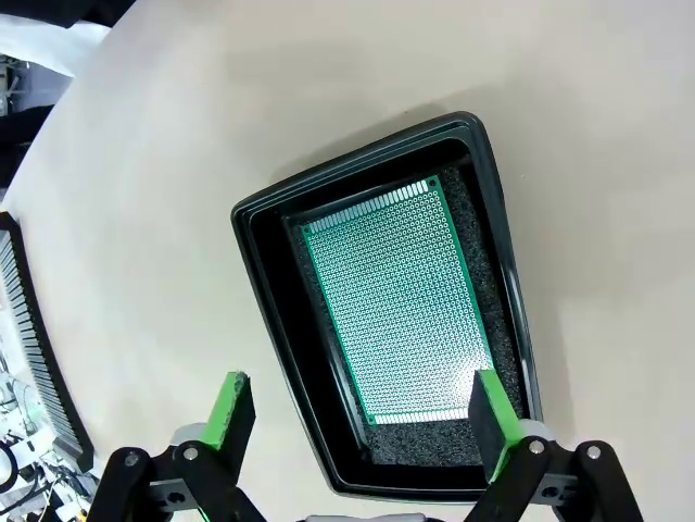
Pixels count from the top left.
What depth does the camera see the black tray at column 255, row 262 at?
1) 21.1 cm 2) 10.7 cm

1

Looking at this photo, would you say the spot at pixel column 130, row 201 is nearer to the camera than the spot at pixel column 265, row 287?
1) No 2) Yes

1

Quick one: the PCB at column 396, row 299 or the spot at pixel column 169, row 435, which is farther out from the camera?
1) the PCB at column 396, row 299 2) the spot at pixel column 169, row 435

2

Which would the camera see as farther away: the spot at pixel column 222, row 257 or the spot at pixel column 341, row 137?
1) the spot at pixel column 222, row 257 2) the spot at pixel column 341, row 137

1

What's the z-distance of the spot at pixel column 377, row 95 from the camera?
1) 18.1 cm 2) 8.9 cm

1

